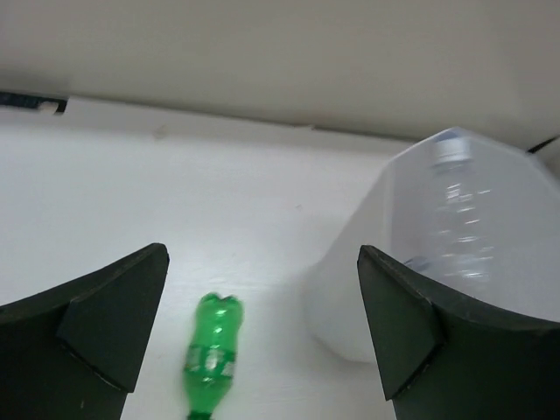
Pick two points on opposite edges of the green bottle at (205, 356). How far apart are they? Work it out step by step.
Physical size ≈ 5.7 cm
Edges: (187, 353), (235, 361)
Size in pixels = √((235 - 187)² + (361 - 353)²) = 49 px
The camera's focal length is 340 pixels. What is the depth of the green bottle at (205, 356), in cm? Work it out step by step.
Distance = focal length × physical size / size in pixels = 340 × 5.7 / 49 = 39.6 cm
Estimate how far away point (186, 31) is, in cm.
46.9
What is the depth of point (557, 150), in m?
0.782
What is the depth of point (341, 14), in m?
0.457
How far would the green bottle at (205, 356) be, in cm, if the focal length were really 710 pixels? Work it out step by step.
Distance = focal length × physical size / size in pixels = 710 × 5.7 / 49 = 82.6 cm
